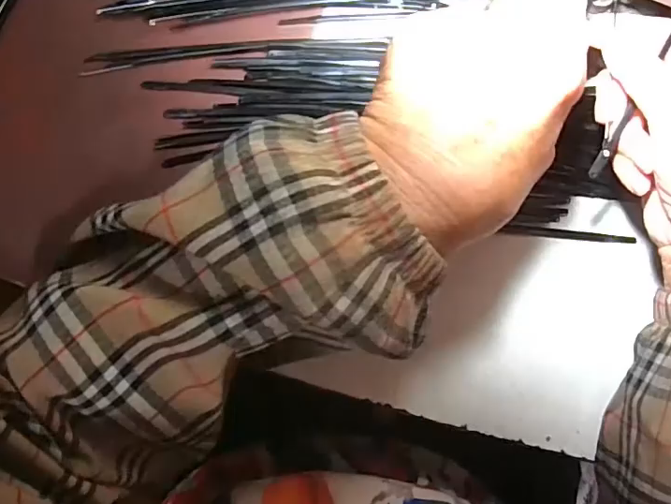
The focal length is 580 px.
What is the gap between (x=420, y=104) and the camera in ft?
0.634

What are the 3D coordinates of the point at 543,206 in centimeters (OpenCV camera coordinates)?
(11.1, -2.6, 29.4)

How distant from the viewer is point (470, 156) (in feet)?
0.618

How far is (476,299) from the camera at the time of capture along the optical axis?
0.296 meters

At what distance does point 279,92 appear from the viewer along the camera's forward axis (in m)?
0.299

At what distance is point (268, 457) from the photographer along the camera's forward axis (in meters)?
0.400

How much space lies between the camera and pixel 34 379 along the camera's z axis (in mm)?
189

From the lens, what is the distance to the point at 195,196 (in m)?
0.190

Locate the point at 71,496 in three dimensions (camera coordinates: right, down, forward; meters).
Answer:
(-0.107, 0.094, 0.196)

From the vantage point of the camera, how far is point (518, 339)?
29.3 centimetres

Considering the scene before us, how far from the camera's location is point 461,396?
292 mm
